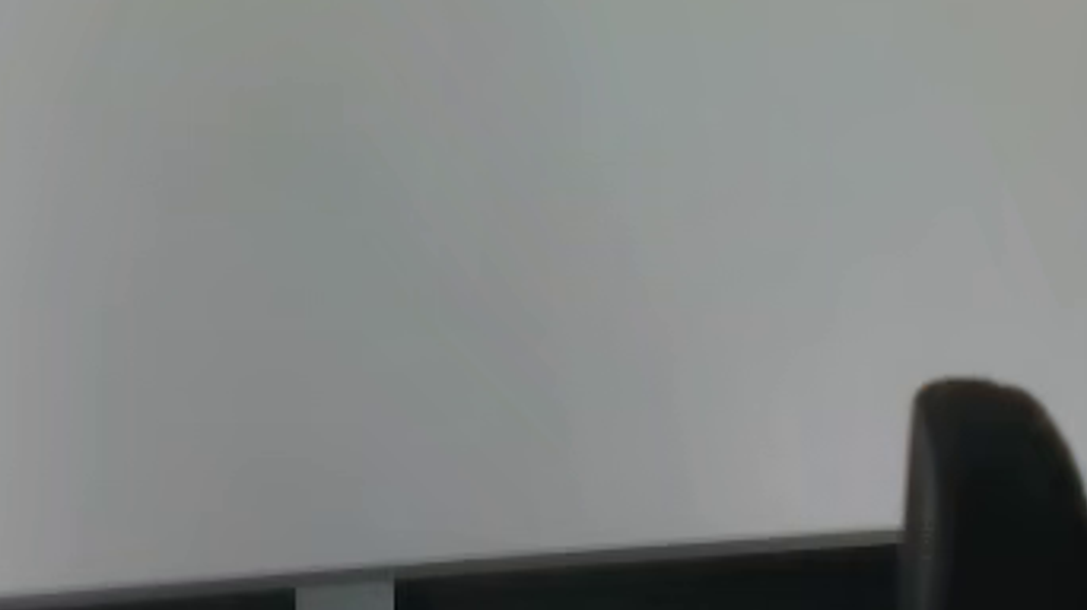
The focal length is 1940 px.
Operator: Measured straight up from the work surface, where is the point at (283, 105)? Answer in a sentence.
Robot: The point at (283, 105) is 0 mm above the work surface.
